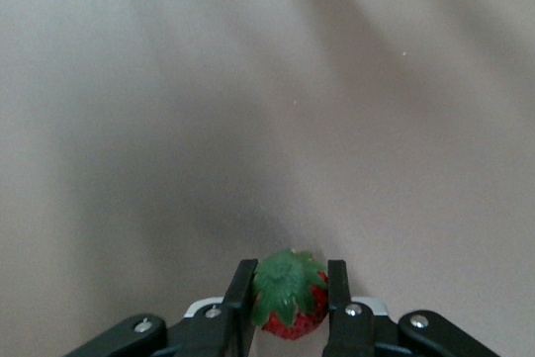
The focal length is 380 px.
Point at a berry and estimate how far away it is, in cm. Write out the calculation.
Pixel: (290, 304)
Edges: (288, 339), (291, 249)
Span in pixels = sqrt((291 - 288)^2 + (339 - 249)^2) = 90 px
Physical span: about 3.1 cm
Distance = focal length * physical span / span in pixels = 380 * 3.1 / 90 = 13.1 cm
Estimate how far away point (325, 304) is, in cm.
13.4
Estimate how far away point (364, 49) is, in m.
0.233
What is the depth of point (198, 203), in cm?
19.3
